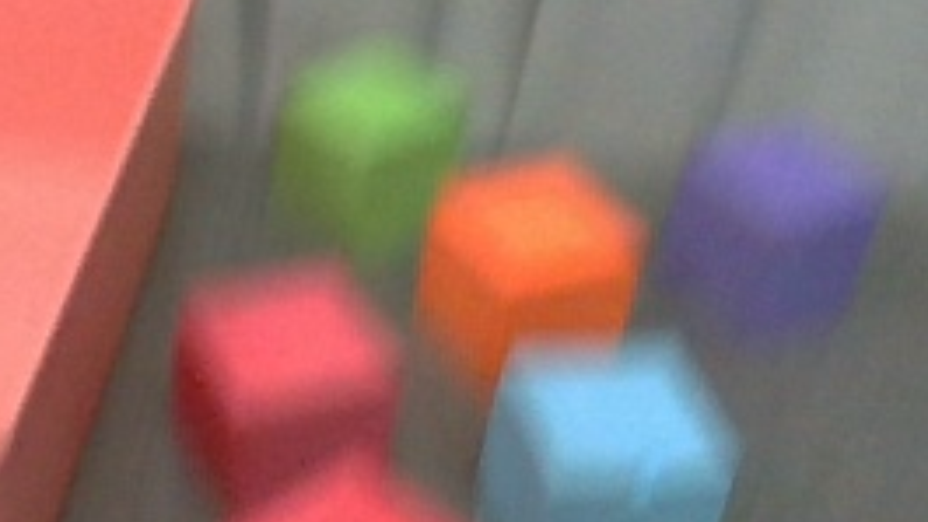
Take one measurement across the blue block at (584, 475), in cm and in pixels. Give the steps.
Real size ≈ 8.6 cm
Edges: (482, 482), (734, 467)
Size in pixels = √((734 - 482)² + (482 - 467)²) = 252 px
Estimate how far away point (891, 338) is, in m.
0.597
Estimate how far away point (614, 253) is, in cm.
51.7
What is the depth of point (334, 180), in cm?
61.4
